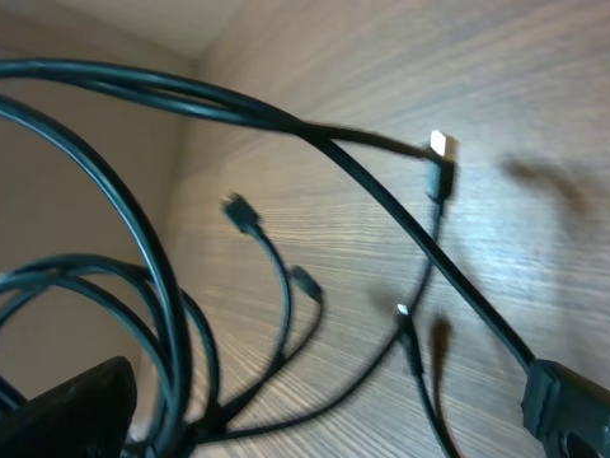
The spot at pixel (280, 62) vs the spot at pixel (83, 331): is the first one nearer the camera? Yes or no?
Yes.
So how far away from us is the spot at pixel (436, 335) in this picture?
253 millimeters.
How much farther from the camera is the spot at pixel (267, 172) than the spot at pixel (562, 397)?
425 millimeters.
